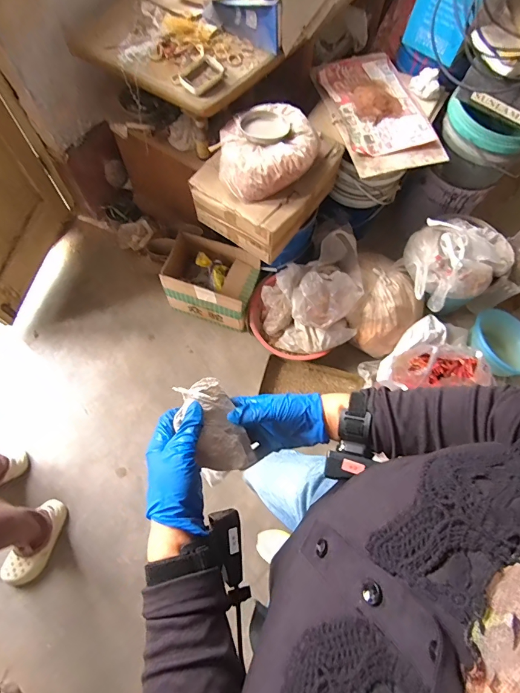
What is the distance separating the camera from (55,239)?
1.704m

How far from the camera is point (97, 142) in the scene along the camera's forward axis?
5.155 ft

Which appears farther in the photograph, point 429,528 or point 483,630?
point 429,528

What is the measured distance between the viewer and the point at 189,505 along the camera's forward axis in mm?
375

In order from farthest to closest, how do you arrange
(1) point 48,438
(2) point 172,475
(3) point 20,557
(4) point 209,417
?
(1) point 48,438
(3) point 20,557
(4) point 209,417
(2) point 172,475

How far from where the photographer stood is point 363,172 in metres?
1.217

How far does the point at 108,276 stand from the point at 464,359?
59.25 inches

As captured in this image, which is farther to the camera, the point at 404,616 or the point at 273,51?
the point at 273,51

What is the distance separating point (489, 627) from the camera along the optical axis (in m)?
0.160

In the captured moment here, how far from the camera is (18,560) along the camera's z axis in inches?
49.98

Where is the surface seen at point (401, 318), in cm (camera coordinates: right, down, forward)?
(53.6, -10.5, 141.9)

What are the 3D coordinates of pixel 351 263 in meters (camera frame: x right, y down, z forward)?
(0.344, -0.315, 1.413)

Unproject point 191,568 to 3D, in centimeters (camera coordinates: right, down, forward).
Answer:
(-6.3, 20.5, 34.4)

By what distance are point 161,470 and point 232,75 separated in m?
1.167

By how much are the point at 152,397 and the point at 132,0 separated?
1.375 meters

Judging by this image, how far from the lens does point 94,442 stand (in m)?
1.446

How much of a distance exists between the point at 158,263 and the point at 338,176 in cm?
82.5

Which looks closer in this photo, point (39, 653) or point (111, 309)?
point (39, 653)

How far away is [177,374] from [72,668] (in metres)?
1.030

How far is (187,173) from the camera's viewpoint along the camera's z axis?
1359mm

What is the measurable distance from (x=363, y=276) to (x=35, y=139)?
1.359 meters

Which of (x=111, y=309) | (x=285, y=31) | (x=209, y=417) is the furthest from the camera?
(x=111, y=309)

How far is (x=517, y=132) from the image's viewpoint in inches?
49.64
